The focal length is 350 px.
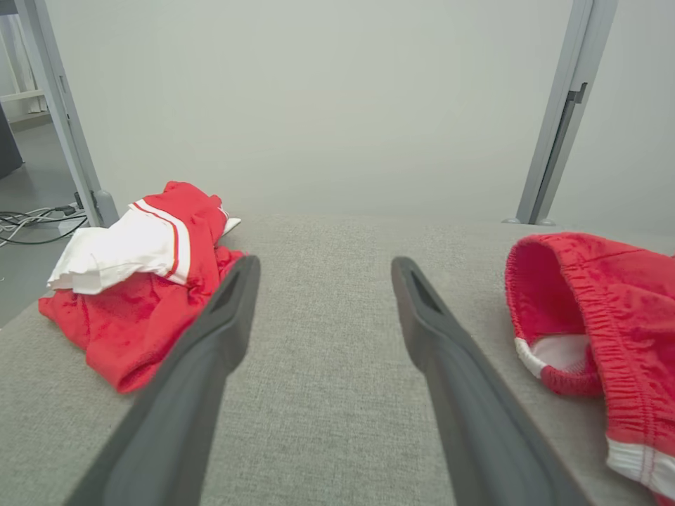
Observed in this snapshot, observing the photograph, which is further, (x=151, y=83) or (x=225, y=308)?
(x=151, y=83)

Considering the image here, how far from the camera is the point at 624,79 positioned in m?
0.553

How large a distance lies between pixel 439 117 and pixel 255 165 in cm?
38.4

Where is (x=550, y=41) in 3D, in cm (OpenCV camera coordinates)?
(34.9, -34.6, 54.1)

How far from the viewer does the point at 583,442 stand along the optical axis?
182mm

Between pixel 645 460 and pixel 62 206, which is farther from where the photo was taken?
pixel 62 206

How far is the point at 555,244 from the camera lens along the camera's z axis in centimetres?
20.7

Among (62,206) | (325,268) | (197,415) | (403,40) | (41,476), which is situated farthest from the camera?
(62,206)

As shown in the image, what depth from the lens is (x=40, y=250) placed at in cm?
106.1

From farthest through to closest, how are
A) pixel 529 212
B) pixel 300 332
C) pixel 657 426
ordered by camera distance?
pixel 529 212 → pixel 300 332 → pixel 657 426

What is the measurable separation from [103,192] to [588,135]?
1066mm

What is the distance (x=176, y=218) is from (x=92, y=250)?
3.62 inches

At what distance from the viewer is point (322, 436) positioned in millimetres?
189

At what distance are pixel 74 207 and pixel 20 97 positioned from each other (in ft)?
6.833

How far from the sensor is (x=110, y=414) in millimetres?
200

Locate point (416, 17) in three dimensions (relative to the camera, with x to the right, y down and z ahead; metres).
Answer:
(0.131, -0.391, 0.553)

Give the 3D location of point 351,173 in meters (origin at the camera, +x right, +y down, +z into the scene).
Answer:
(0.028, -0.163, 0.710)

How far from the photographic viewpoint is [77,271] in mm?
226

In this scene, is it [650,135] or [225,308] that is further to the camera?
[650,135]

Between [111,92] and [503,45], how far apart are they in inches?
30.11

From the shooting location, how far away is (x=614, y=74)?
1.810ft

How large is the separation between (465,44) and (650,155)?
0.400 metres

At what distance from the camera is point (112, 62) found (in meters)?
0.665
